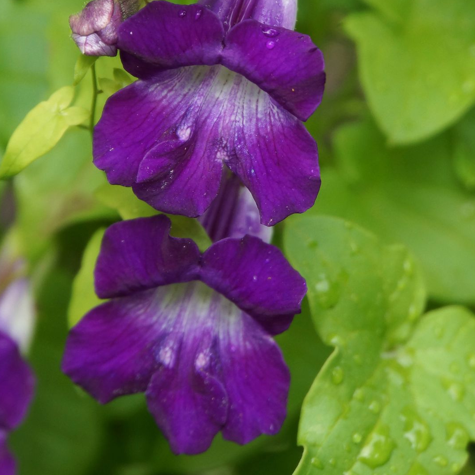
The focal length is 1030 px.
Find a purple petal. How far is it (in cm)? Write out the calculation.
Position in the image: (205, 137)
Opposite edges: (98, 124), (317, 165)
Apparent size = √((317 − 98)² + (165 − 124)²) = 223 px
True size ≈ 3.0 cm
Distance from the camera = focal length × true size ÷ apparent size = 1030 × 3.0 ÷ 223 = 13.9 cm
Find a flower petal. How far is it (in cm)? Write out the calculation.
Position in the image: (253, 380)
Opposite edges: (248, 315), (257, 435)
Apparent size = √((257 − 248)² + (435 − 315)²) = 120 px
True size ≈ 1.7 cm
Distance from the camera = focal length × true size ÷ apparent size = 1030 × 1.7 ÷ 120 = 14.6 cm
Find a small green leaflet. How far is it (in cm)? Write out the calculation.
Position in the image: (86, 282)
Opposite edges: (74, 326), (98, 229)
Apparent size = √((98 − 74)² + (326 − 229)²) = 100 px
True size ≈ 1.6 cm
Distance from the camera = focal length × true size ÷ apparent size = 1030 × 1.6 ÷ 100 = 16.5 cm
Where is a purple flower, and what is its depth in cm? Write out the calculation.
Position in the image: (188, 333)
Opposite edges: (98, 263), (285, 403)
Apparent size = √((285 − 98)² + (403 − 263)²) = 234 px
True size ≈ 3.3 cm
Distance from the camera = focal length × true size ÷ apparent size = 1030 × 3.3 ÷ 234 = 14.5 cm
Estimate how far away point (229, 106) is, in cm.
14.2
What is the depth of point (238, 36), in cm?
13.3
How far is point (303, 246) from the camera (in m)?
0.16
